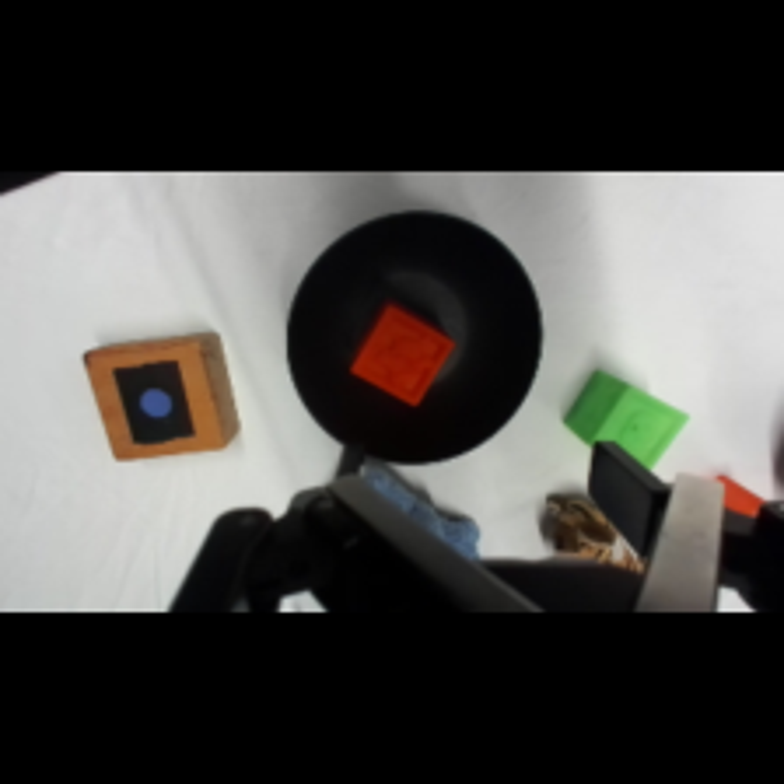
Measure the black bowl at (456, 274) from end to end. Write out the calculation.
True size ≈ 17.2 cm
Opposite edges: (326, 427), (504, 249)
Apparent size = √((504 − 326)² + (427 − 249)²) = 252 px
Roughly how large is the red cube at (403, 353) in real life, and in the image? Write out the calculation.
True size ≈ 5.4 cm
Opposite edges: (382, 390), (422, 324)
Apparent size = √((422 − 382)² + (390 − 324)²) = 77 px
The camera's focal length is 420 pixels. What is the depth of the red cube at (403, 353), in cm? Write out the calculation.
Depth = focal length × true size / apparent size = 420 × 5.4 / 77 = 29.5 cm
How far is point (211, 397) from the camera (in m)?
0.32
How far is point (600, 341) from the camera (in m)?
0.35
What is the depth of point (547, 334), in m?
0.35
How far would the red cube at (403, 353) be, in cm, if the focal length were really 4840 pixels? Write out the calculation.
Depth = focal length × true size / apparent size = 4840 × 5.4 / 77 = 339.4 cm
